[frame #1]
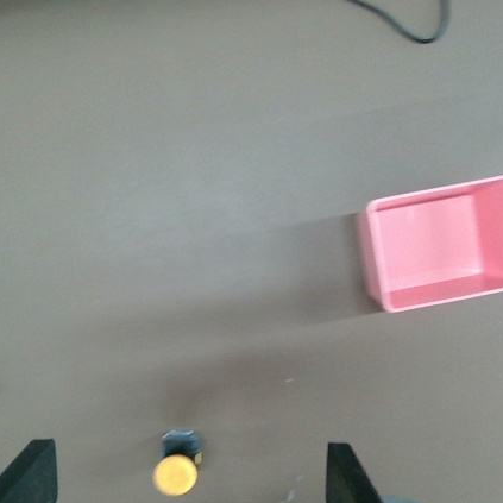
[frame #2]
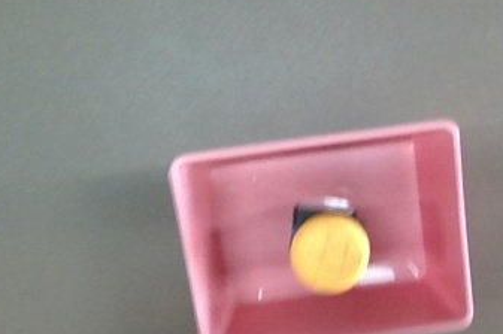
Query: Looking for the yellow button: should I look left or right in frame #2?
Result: right
